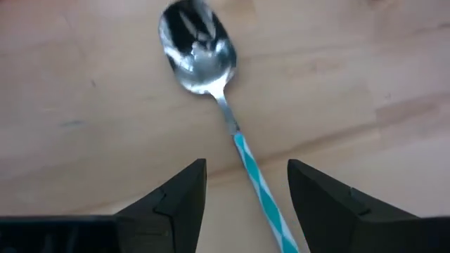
<question>Please say if the striped spoon @ [211, 91] is on the left or right of the tool.</question>
<answer>left</answer>
<question>Where does the striped spoon @ [211, 91] lie vertically with respect to the gripper's line of approach, according to the wrist camera, in cm? Positive means up.</question>
<answer>3.1</answer>
<question>Along the approach axis only, how far from the fingertips to the striped spoon @ [211, 91], in cm?</question>
<answer>3.0</answer>
